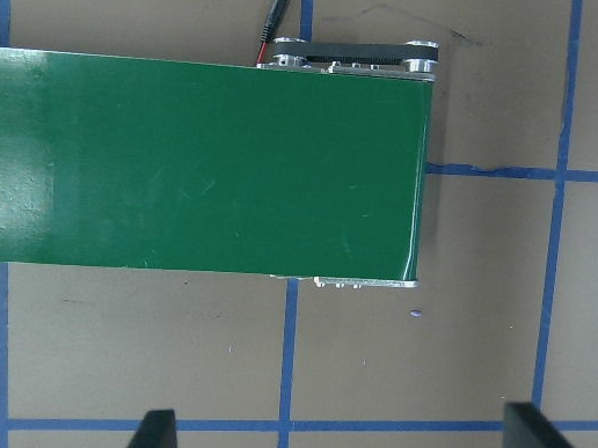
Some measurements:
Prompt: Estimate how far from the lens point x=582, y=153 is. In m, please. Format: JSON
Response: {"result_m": 0.483}

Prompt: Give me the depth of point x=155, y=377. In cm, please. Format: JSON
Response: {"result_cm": 47.2}

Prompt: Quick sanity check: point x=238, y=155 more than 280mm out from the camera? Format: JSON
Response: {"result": true}

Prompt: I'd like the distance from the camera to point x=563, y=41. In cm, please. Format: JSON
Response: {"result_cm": 46.8}

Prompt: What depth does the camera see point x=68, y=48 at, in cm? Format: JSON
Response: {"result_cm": 42.8}

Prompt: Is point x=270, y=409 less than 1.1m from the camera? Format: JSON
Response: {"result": true}

